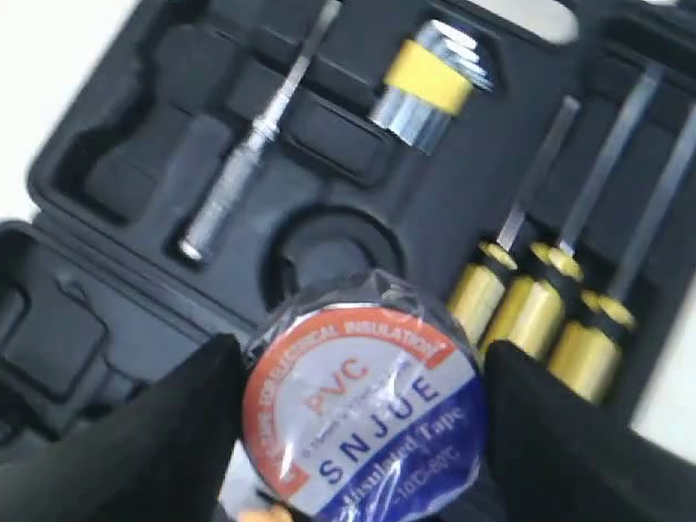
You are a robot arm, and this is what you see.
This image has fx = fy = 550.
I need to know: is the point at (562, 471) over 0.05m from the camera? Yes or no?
yes
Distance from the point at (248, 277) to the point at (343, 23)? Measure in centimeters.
Estimated: 12.5cm.
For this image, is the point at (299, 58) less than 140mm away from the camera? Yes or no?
no
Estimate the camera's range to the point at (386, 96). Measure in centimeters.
24.8cm.
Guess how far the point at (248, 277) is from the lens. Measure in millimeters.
236mm.
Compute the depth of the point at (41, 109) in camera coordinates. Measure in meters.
Estimated at 0.274m.
